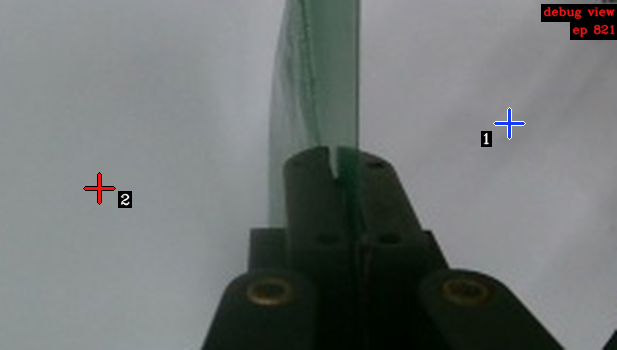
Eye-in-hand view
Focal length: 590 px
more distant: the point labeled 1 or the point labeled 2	the point labeled 1
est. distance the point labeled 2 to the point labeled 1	10 in
